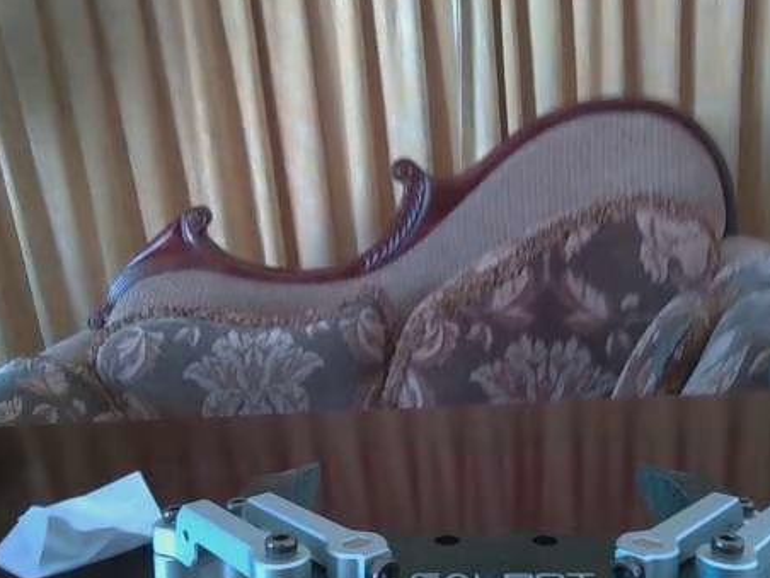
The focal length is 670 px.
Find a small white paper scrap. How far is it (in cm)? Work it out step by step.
Position in the image: (74, 520)
Edge pixels: (63, 501), (84, 564)
Apparent span = sqrt((84 - 63)^2 + (564 - 501)^2) = 66 px
True span: about 3.9 cm
Distance = focal length * true span / apparent span = 670 * 3.9 / 66 = 39.6 cm
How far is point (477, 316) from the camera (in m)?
1.463
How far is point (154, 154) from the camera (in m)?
2.253
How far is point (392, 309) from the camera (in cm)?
160.2
